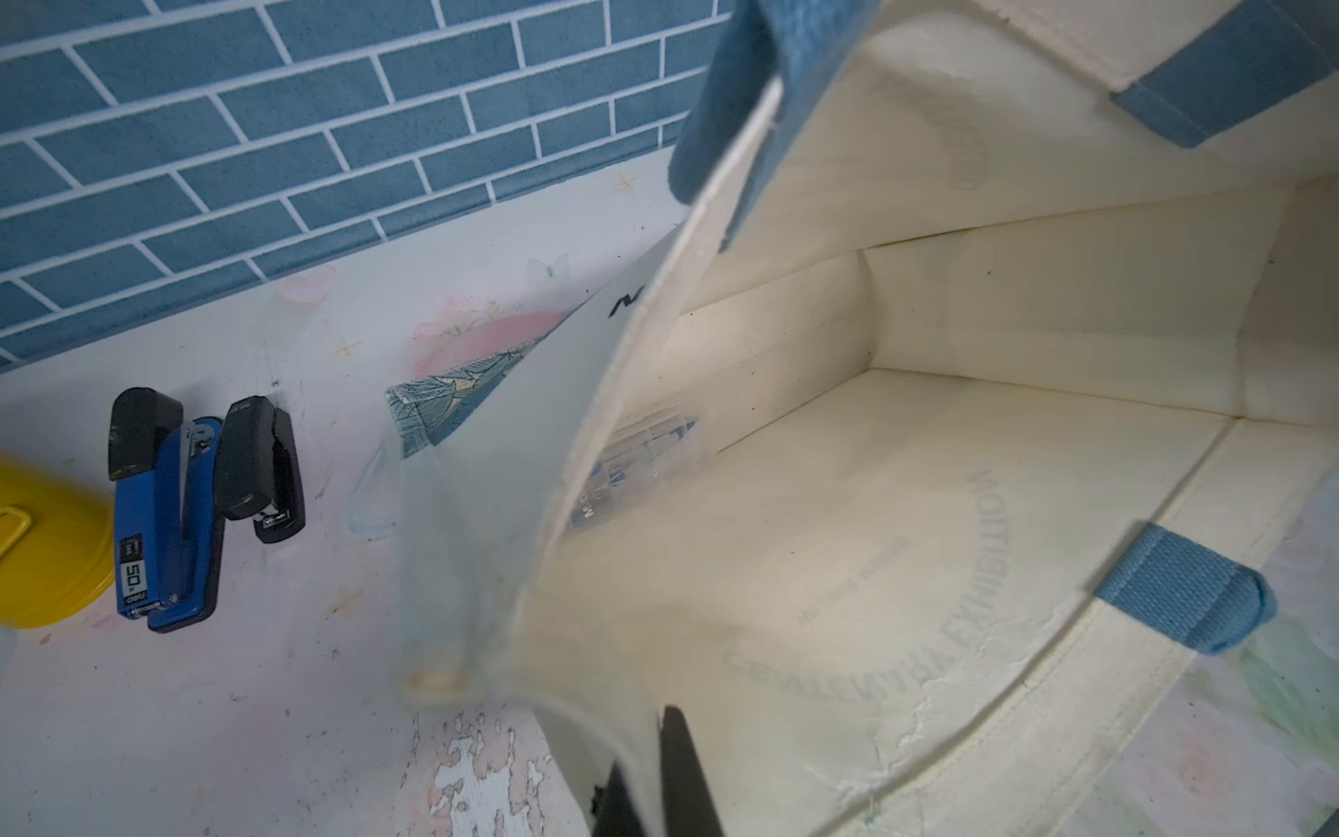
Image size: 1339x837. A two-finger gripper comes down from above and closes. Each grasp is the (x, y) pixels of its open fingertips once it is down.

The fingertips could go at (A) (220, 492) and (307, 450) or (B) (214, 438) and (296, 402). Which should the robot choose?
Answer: A

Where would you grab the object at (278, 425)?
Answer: [[216, 531], [308, 436]]

